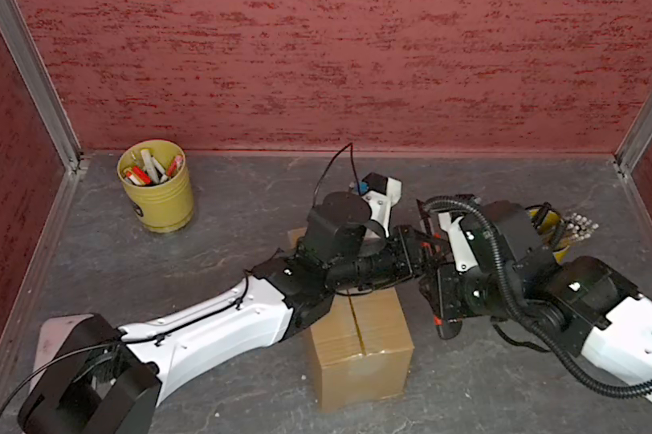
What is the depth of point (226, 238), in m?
1.10
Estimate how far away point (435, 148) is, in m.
1.26
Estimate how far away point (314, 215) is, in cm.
63.6
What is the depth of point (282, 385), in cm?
91.7
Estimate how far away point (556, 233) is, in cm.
59.1
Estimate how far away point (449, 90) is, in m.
1.13
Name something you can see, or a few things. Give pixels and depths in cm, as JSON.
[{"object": "yellow-green pen holder cup", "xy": [164, 202], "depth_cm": 100.2}]
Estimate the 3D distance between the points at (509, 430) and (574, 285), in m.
0.44
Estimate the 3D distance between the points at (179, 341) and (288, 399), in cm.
43.7
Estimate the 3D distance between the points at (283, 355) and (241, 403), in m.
0.10
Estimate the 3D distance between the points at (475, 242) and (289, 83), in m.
0.63
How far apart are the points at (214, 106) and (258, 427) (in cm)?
61.9
